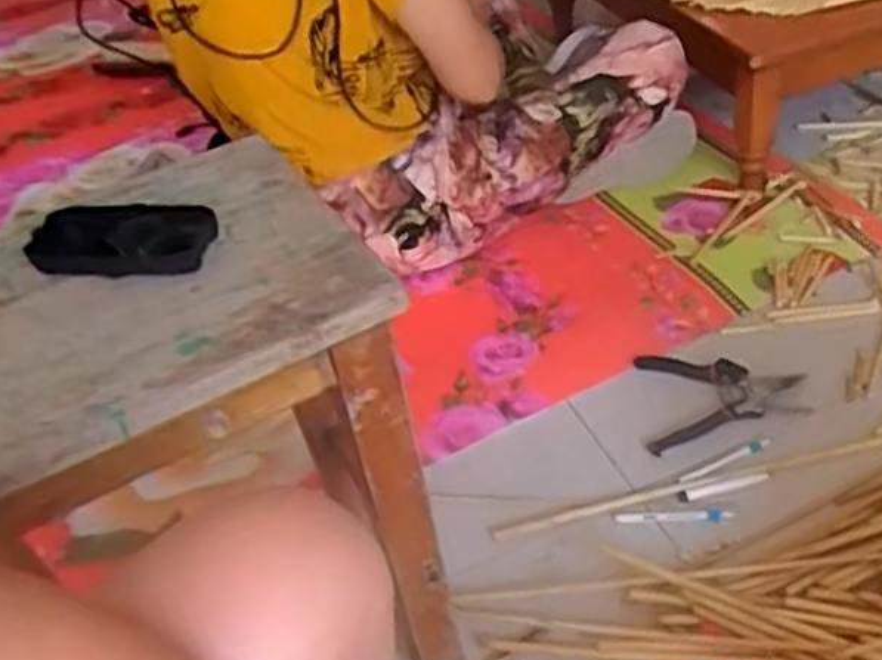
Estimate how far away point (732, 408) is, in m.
1.063
